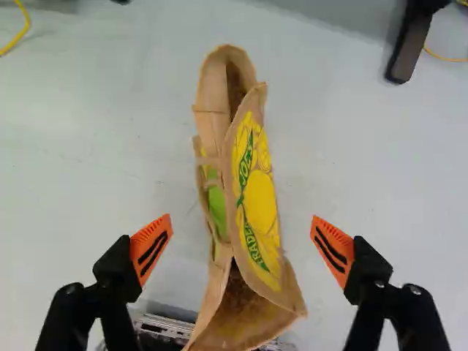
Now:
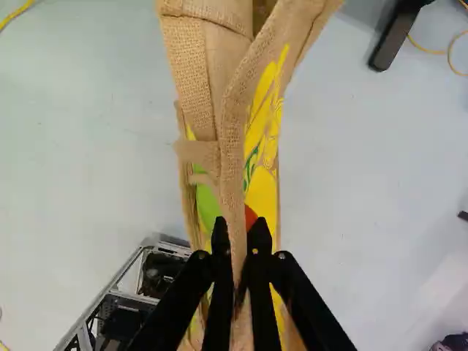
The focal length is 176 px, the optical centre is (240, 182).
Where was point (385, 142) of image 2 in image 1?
[422, 163]
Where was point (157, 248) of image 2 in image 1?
[140, 325]
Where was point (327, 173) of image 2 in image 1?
[359, 206]
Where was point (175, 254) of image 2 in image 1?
[163, 332]
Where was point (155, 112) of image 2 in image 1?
[144, 148]
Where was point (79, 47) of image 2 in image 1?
[63, 84]
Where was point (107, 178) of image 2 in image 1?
[83, 230]
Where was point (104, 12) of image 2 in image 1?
[91, 48]
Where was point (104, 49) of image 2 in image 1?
[90, 84]
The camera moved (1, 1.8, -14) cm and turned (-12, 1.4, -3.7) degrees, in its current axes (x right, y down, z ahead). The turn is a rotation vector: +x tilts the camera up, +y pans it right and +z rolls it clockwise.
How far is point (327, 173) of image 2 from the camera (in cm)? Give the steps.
Match in image 1: (359, 206)
Lens distortion: small
Corrected for the turn = (359, 206) rotated by (12, -1.4, 3.7) degrees = (351, 176)
Disparity in x = 351 - 327 = 24 px
Pixels from centre = 351 - 240 = 111 px
Depth = (focal length * move right - pixels from centre * move ahead) / disparity = (176 * 1 - 111 * (-14)) / 24 = (176 - (-1554)) / 24 = 1730 / 24 = 72.1 cm
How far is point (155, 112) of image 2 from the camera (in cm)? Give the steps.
Match in image 1: (144, 148)
Lens distortion: small
Corrected for the turn = (144, 148) rotated by (12, -1.4, 3.7) degrees = (135, 100)
Disparity in x = 135 - 155 = -20 px
Pixels from centre = 135 - 240 = -105 px
Depth = (focal length * move right - pixels from centre * move ahead) / disparity = (176 * 1 - (-105) * (-14)) / (-20) = (176 - 1470) / (-20) = -1294 / (-20) = 64.7 cm
